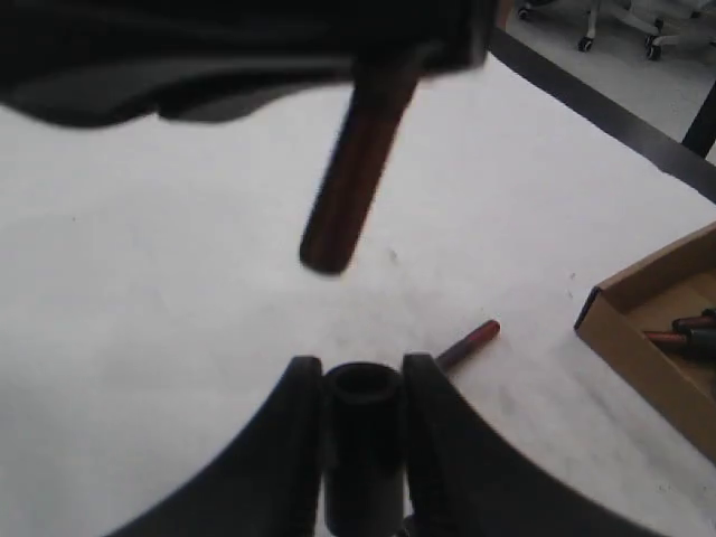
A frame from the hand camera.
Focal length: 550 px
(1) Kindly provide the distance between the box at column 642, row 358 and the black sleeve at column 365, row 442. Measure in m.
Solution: 0.270 m
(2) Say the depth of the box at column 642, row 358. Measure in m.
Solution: 0.319 m
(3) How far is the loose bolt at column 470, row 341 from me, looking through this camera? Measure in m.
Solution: 0.338 m
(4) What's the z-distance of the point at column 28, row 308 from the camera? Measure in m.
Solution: 0.339 m
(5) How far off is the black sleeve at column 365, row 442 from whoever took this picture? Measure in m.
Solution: 0.106 m
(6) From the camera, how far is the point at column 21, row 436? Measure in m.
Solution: 0.281 m
